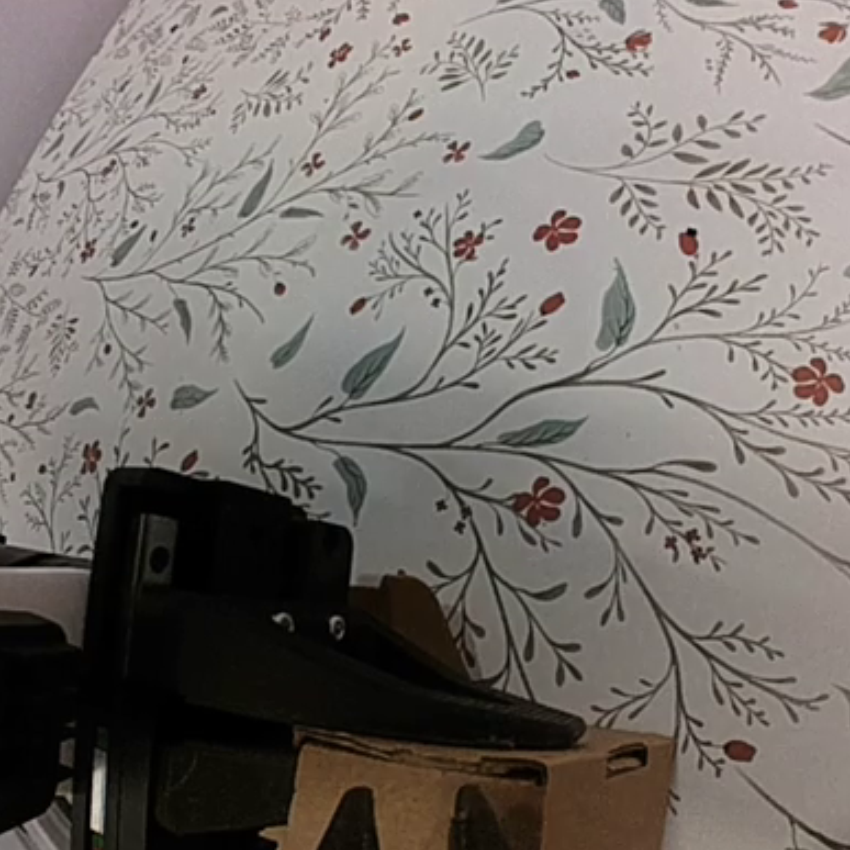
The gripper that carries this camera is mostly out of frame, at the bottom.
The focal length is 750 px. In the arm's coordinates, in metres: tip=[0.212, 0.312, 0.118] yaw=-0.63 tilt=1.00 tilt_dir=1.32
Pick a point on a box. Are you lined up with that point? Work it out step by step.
Box: at (580, 813)
Going straight down, the gripper lands at: (620, 784)
Error right in the picture ≈ 0.013 m (as if seen from straight overhead; perspective puts the point's pixel left of the landing spot)
Error up in the picture ≈ -0.002 m
Picture right, in the arm's axes = (cos(yaw), sin(yaw)) = (cos(-0.63), sin(-0.63)) = (0.808, -0.589)
Picture up, in the arm's axes = (-sin(yaw), cos(yaw)) = (0.589, 0.808)
Move = error right * picture right + error up * picture up = 0.013 * (0.808, -0.589) + (-0.002) * (0.589, 0.808) = (0.009, -0.009) m
Target = tip + move = (0.212, 0.312) + (0.009, -0.009) = (0.221, 0.303) m
Distance to move = sqrt(0.009^2 + (-0.009)^2) = 0.013 m
Lined up (within 0.02 m)? 0.013 < 0.02, so yes
